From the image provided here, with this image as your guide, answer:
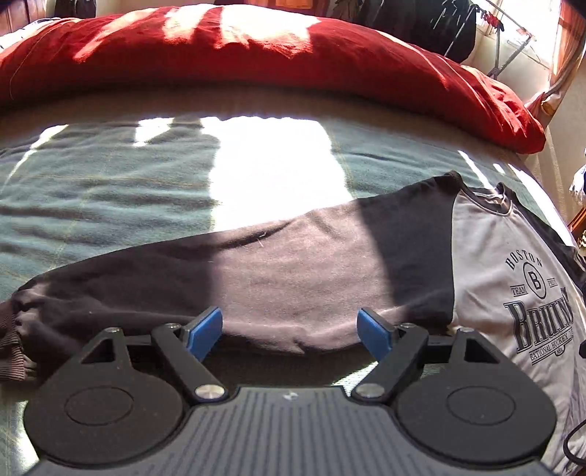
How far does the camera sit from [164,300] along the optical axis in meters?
0.194

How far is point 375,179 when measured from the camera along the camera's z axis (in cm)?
34.2

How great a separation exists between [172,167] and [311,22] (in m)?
0.591

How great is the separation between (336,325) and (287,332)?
3.8 cm

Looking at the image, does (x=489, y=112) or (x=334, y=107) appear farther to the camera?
(x=489, y=112)

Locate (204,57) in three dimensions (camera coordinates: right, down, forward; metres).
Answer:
(-0.158, -0.353, 0.401)

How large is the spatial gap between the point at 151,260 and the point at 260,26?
0.535 meters

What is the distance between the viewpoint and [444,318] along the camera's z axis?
20.8 cm

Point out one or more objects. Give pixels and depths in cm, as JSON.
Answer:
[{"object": "dark sleeve", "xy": [256, 278], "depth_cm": 22.2}]

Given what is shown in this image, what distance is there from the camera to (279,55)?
1.375 ft

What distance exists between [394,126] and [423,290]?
1.217ft

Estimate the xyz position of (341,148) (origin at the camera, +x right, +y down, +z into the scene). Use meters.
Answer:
(0.076, -0.144, 0.377)

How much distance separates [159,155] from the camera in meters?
0.309

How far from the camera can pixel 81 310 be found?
0.547ft

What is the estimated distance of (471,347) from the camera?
3.08 inches

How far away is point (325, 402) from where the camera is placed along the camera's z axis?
0.187 ft

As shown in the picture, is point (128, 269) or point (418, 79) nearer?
point (128, 269)

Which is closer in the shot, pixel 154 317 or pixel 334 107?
pixel 154 317
